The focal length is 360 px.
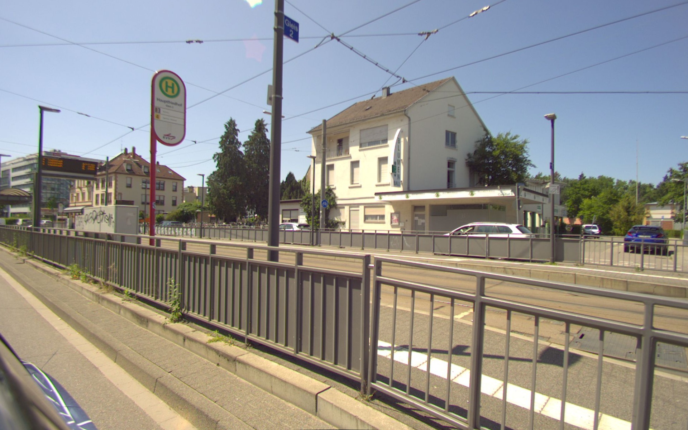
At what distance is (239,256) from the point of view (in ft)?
53.2

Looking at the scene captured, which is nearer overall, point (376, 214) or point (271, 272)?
point (271, 272)

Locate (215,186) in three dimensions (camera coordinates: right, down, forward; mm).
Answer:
(-16607, -3601, 48068)

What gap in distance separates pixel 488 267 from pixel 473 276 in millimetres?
477

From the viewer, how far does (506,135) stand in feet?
108

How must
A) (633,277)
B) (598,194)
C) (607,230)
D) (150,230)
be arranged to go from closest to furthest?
(150,230), (633,277), (607,230), (598,194)

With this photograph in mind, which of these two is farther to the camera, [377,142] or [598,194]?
[598,194]

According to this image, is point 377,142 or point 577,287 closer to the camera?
point 577,287

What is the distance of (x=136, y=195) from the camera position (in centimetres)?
7766

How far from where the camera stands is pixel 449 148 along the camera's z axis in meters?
31.0

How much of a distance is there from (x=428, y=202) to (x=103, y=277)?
2318cm

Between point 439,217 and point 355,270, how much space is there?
1608 centimetres

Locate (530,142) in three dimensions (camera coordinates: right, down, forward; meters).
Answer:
(16.95, -6.16, 31.59)

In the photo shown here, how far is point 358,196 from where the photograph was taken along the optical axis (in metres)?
31.0

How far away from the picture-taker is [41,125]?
11470 mm

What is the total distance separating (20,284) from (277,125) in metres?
8.08

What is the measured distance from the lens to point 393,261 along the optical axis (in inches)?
481

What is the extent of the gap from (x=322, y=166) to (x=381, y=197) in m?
9.22

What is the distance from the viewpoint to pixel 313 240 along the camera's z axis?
18.7m

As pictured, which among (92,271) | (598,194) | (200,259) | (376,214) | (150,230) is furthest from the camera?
(598,194)

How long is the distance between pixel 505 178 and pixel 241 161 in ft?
117

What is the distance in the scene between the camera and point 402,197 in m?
25.5

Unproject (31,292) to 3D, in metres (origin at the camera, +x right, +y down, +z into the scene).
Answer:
(-5.87, 1.47, 6.84)
